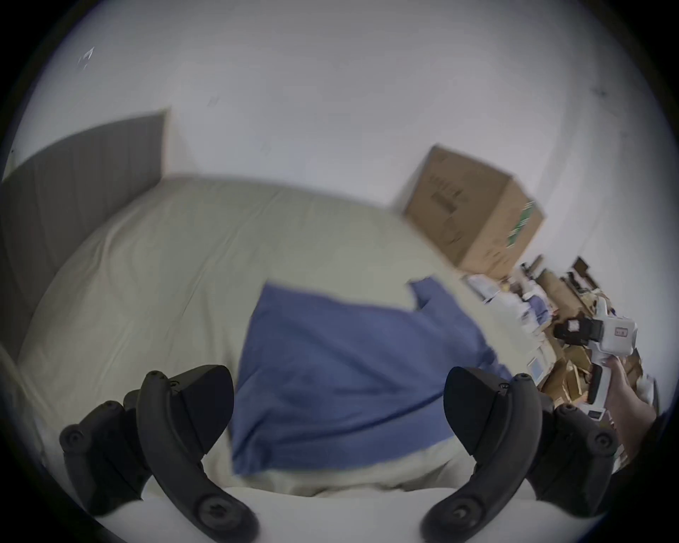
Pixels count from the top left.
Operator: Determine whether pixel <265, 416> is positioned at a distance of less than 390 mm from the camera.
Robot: Yes.
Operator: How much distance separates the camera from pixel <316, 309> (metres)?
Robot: 0.400 m.
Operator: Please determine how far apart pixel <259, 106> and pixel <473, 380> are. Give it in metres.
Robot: 1.152 m.
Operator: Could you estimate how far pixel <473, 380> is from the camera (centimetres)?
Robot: 6.3 cm.
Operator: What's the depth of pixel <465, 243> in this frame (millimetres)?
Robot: 789 mm.
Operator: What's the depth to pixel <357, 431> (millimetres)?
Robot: 246 mm.
